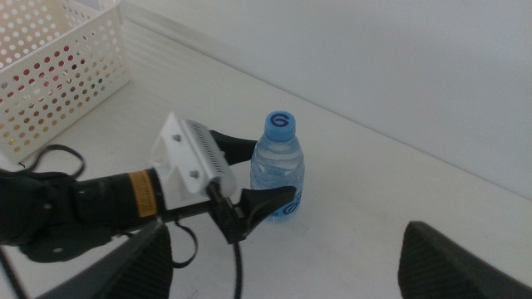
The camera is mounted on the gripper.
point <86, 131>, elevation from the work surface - 0.0 cm
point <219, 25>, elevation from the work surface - 7.4 cm
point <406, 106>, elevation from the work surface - 7.0 cm
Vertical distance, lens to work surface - 43.2 cm
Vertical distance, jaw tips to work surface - 32.2 cm
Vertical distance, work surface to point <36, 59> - 13.3 cm
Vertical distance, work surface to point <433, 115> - 7.5 cm
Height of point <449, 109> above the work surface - 9.5 cm
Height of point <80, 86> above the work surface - 5.4 cm
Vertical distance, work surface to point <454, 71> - 15.1 cm
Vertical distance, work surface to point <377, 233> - 0.0 cm
